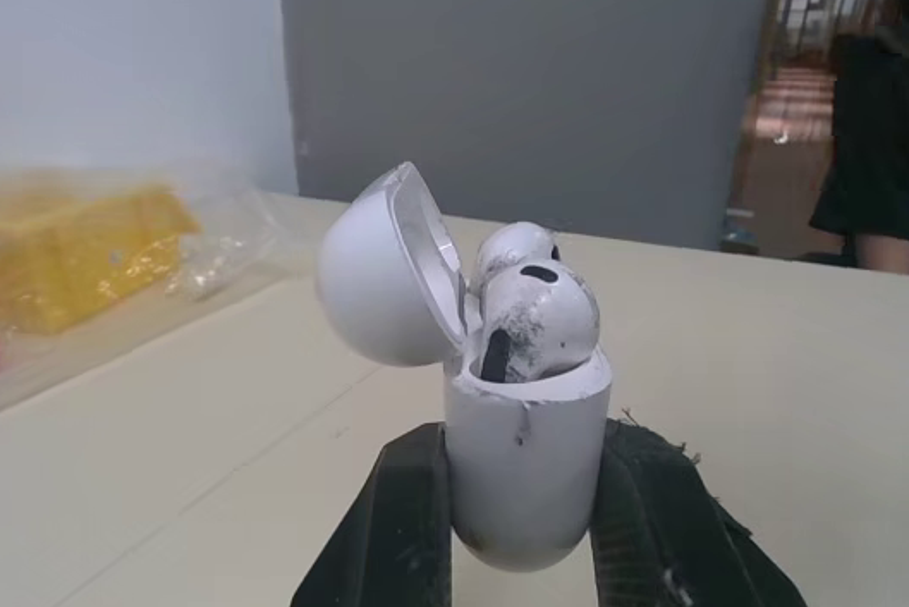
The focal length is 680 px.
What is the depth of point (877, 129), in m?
0.88
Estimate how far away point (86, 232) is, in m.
0.45
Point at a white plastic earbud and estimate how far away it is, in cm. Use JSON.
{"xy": [540, 313], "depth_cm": 7.4}
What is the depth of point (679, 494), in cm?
7.2
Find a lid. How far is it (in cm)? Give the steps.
Location: (390, 284)
Endpoints: (356, 201), (426, 363)
Size in the image = sqrt((426 - 356)**2 + (363 - 201)**2) = 176 px
Actual size ~ 2.0 cm
Distance from the camera = focal length * actual size / size in the image = 680 * 2.0 / 176 = 7.7 cm
